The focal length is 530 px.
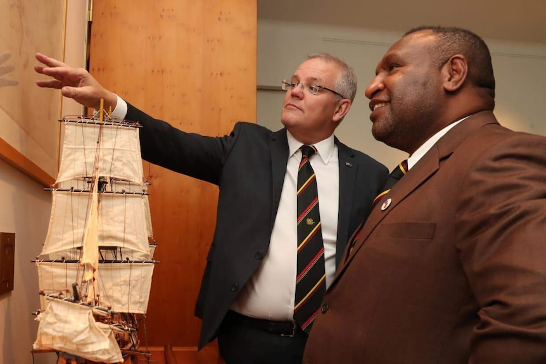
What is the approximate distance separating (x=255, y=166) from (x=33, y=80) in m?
0.90

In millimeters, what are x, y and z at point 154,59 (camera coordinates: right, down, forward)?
(-650, -673, 2887)

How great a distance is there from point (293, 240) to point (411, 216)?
0.85 metres

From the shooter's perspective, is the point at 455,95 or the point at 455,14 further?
the point at 455,14

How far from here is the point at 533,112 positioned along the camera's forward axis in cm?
525

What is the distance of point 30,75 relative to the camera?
1.52 metres

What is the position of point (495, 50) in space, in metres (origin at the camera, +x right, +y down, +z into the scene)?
(2.20, -1.31, 5.24)

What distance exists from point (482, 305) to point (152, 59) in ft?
7.73

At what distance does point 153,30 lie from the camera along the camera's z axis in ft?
9.53

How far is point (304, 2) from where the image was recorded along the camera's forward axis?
458cm

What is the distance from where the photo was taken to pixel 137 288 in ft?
5.39

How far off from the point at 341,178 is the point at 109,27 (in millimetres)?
1593

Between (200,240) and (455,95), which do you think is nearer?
(455,95)

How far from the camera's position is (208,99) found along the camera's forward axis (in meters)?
2.91

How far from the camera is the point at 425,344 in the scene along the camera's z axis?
112 cm

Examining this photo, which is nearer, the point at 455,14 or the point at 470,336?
the point at 470,336

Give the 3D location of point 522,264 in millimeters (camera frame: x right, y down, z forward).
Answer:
(422, 139, 892)

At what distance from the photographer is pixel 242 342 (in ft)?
6.47

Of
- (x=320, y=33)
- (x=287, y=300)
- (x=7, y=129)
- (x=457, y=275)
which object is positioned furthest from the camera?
(x=320, y=33)

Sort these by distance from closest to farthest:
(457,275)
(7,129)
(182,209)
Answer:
(457,275)
(7,129)
(182,209)

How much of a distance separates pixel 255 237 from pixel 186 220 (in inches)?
36.0

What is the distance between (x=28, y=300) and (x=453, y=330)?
1.23 meters

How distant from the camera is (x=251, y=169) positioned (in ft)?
7.01
